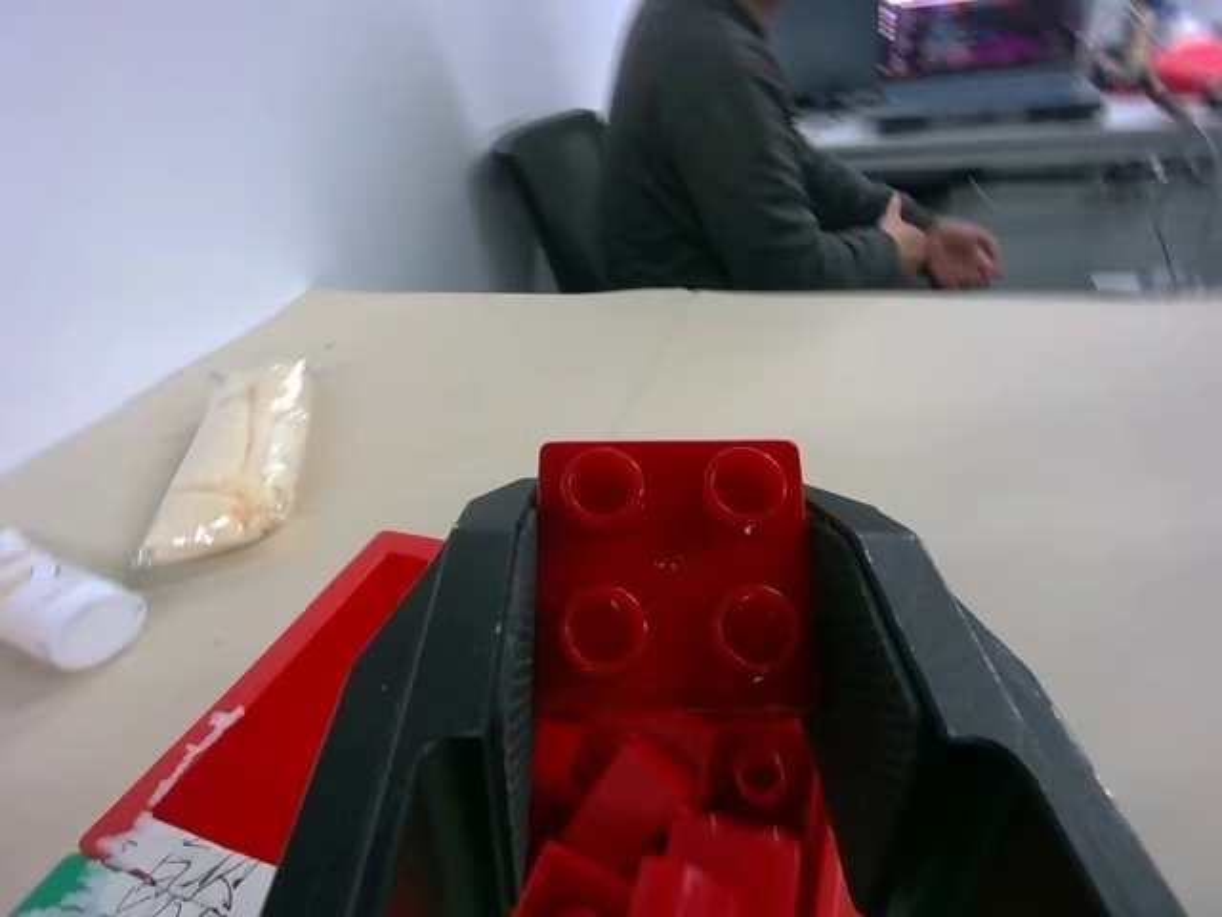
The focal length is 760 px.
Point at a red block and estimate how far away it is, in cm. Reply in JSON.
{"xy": [673, 606], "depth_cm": 8.4}
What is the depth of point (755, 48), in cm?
81.4
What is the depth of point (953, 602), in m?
0.067
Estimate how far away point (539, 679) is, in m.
0.082
